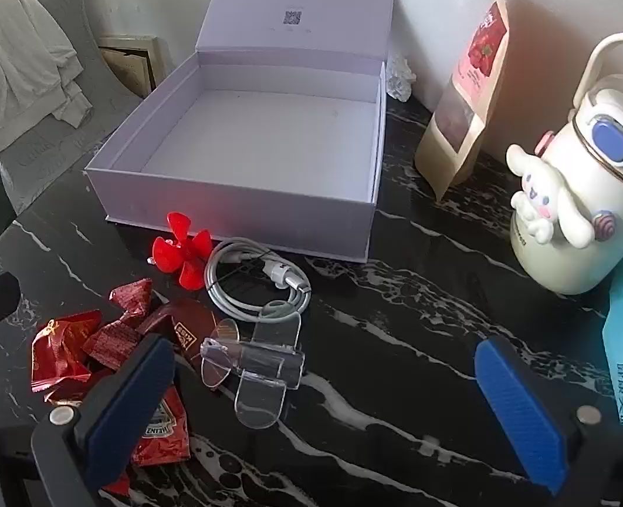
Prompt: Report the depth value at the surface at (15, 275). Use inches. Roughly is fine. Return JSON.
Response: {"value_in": 10}

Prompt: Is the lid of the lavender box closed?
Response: No, the lid is standing open.

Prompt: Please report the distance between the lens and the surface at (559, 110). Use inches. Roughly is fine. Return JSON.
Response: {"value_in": 10}

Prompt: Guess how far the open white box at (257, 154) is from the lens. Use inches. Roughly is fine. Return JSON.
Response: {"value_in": 13}

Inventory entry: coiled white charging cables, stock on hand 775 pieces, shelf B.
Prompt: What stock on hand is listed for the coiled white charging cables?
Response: 775 pieces

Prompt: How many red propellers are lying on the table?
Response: There is one red propeller.

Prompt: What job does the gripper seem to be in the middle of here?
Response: Packing small items into a box

